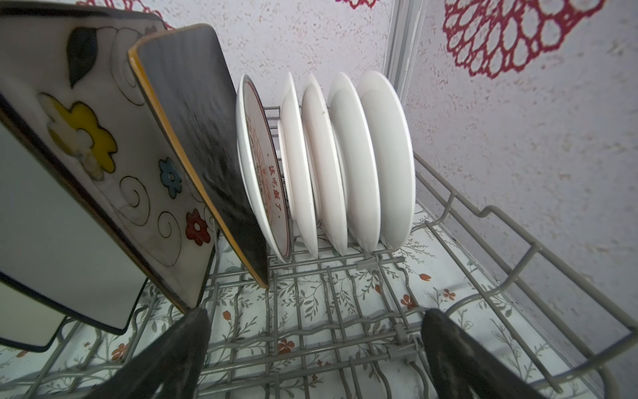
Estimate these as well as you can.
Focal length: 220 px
How should I move, left or right, to get my gripper in line with the dish rack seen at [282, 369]? Answer in a sentence.
Answer:
To reach the dish rack, the hand has to go left.
Report fingertip-to-cream plate seen at [377, 94] range. In meters, please. Answer in a sentence.
Answer:
The cream plate seen at [377, 94] sits 0.164 meters from the gripper's fingertips.
find the forward offset of the dish rack from the fingertips along the gripper's pointing direction
In meters, please. Answer in a sentence.
Answer:
Only counting the approach direction, the dish rack is forward of the fingertip plane by 0.039 meters.
What distance along the pointing axis separates the jaws from the outermost square plate seen at [178, 63] (meters)? Answer in a sentence.
Answer:
Ignoring sideways offset, the outermost square plate seen at [178, 63] is ahead of the fingertips along the approach axis by 0.105 meters.
Point the gripper at the outermost square plate seen at [178, 63]: going by the camera picture, up or down? Answer in a sentence.
Answer:
To line up on the outermost square plate seen at [178, 63], the camera view shows the gripper should go up.
How far does the outermost square plate seen at [178, 63] sit to either side of the jaws (meters)? Answer in a sentence.
Answer:
The lateral move that lines the hand up with the outermost square plate seen at [178, 63] is 0.088 meters to the left.
